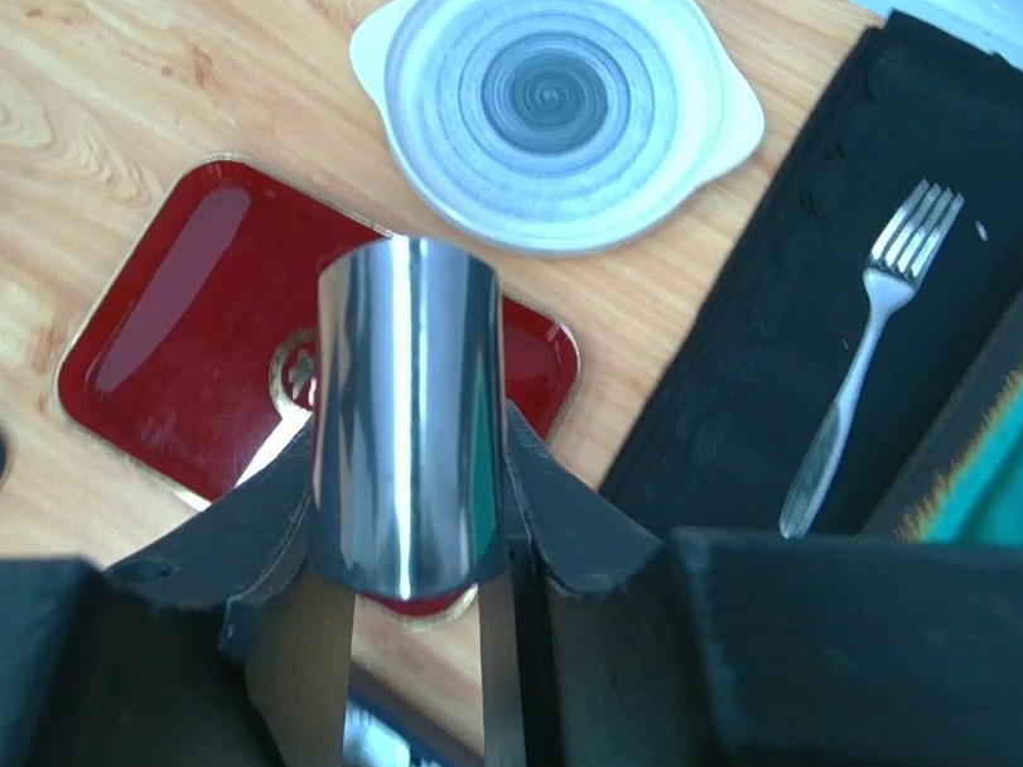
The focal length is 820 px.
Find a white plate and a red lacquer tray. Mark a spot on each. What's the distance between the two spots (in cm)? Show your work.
White plate: at (560, 92), depth ~ 45.2 cm
Red lacquer tray: at (191, 361), depth ~ 43.3 cm
Gap in the image plane ~ 24.9 cm
Depth gap = 45.2 - 43.3 = 1.9 cm
Straight-line distance = sqrt(gap in the image plane**2 + depth gap**2) = sqrt(24.9**2 + 1.9**2) = 25.0 cm
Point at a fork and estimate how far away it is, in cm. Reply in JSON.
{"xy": [920, 225], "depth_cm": 42.2}
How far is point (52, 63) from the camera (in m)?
0.485
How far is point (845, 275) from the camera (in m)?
0.419
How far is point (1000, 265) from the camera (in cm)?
41.7
